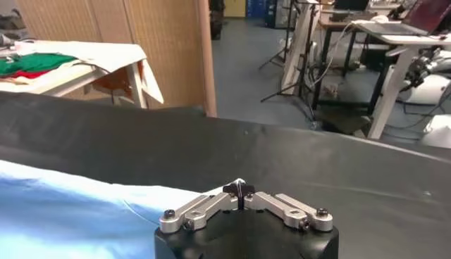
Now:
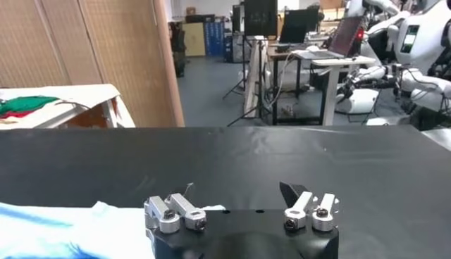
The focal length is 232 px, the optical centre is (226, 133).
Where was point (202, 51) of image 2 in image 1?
[242, 12]
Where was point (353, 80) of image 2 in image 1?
[427, 65]
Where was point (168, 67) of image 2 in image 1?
[204, 30]
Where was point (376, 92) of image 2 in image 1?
[447, 81]
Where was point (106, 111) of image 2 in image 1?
[130, 76]
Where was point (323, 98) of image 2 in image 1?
[379, 83]
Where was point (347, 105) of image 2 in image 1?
[406, 93]
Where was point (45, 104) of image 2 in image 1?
[61, 64]
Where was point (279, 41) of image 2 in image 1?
[334, 7]
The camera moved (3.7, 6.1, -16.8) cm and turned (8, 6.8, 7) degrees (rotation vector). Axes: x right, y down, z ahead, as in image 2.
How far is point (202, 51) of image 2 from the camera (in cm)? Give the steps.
In image 1: (242, 12)
Lens distortion: small
Corrected for the turn = (242, 12) rotated by (-8, -6.8, -7) degrees = (202, 51)
Shift in x = 202 - 202 = 0 px, too small to triangulate
Depth by eye ≈ 663.5 cm
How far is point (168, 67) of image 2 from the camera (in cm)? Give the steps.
In image 1: (204, 30)
Lens distortion: small
Corrected for the turn = (204, 30) rotated by (-8, -6.8, -7) degrees = (167, 70)
Shift in y = 70 - 67 = 3 px, too small to triangulate
Depth by eye ≈ 155.5 cm
